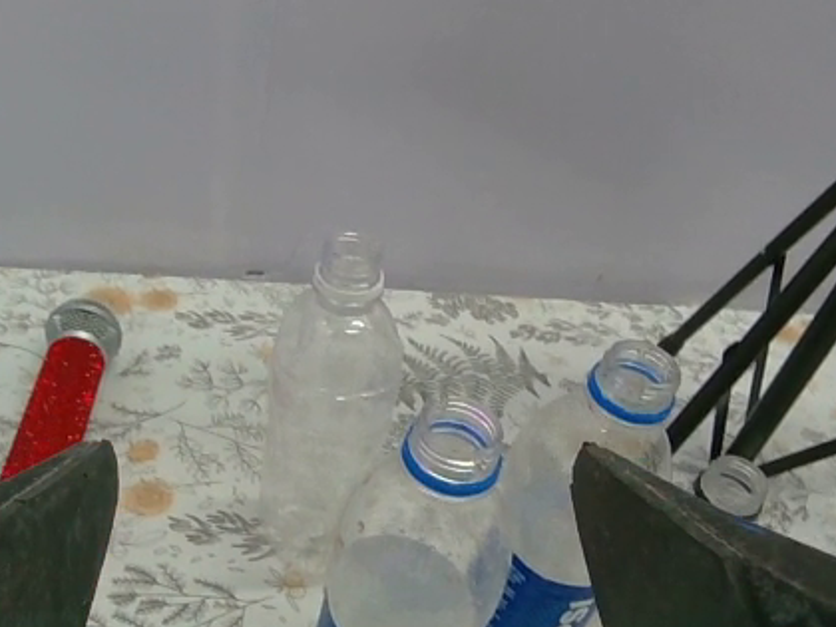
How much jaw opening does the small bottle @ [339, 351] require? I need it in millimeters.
Roughly 61 mm.
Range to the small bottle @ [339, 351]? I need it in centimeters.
Close to 35.8 cm.
